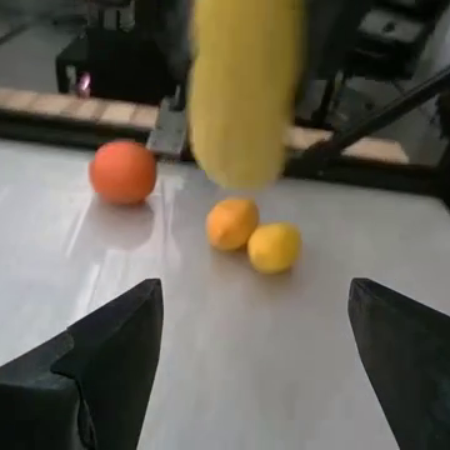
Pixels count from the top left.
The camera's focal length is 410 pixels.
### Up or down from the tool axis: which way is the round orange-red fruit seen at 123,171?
down

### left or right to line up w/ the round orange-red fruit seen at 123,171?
left

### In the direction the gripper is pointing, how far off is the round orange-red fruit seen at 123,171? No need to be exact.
about 35 centimetres

